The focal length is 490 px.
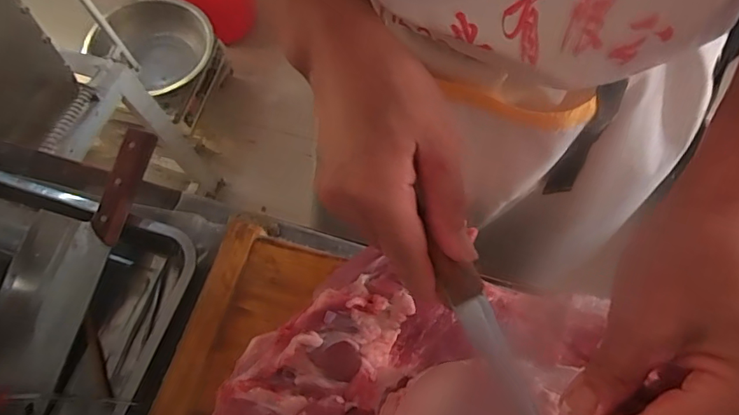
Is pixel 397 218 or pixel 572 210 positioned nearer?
pixel 397 218

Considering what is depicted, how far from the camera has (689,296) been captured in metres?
0.210

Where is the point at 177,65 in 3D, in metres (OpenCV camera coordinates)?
(-0.634, -0.469, 1.617)

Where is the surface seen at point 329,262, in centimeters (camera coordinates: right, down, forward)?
(-3.9, 5.3, 46.8)

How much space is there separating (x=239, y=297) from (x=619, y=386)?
32.9 cm

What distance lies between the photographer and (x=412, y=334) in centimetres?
37.4

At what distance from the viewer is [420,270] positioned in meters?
0.260

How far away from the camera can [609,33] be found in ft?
0.938

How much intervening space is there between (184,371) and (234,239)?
128 mm

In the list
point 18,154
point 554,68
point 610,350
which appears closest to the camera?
point 610,350

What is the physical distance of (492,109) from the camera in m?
0.376

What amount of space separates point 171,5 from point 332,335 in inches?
60.51

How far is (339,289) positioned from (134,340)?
0.801 feet

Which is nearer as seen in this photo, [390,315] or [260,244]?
[390,315]

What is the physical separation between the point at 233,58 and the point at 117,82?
28.84 inches

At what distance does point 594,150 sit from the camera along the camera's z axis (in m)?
0.469

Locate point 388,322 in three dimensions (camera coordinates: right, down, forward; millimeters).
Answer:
(14, 87, 367)

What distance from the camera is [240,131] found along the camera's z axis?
1.862 m

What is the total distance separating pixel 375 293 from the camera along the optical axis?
0.374 metres

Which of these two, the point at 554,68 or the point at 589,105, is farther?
the point at 589,105

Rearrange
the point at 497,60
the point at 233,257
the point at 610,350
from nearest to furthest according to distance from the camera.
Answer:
the point at 610,350, the point at 497,60, the point at 233,257

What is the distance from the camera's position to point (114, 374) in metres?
0.468

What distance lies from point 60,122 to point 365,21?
36.30 inches
